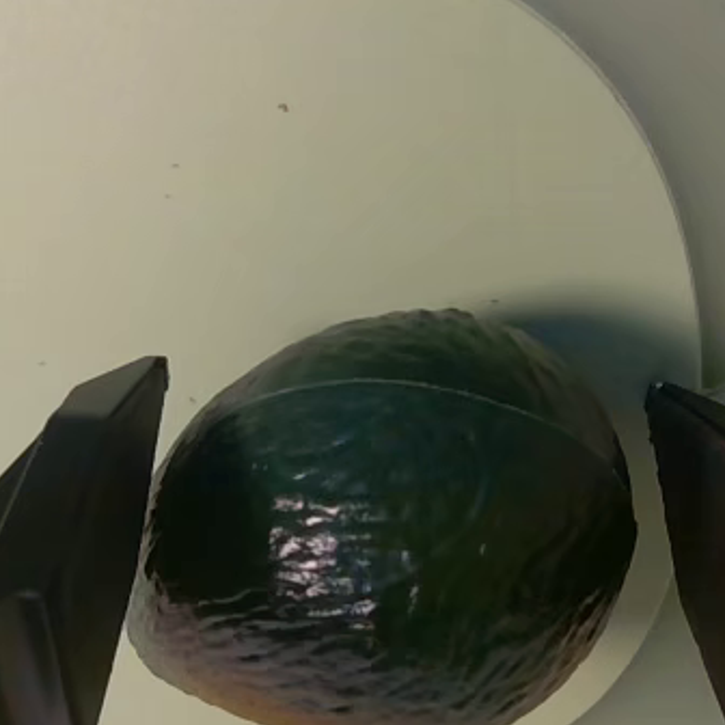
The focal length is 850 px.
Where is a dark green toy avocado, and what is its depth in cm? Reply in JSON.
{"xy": [391, 549], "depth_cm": 9.2}
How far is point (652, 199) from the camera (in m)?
0.117
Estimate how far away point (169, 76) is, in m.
0.134
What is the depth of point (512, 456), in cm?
9.4
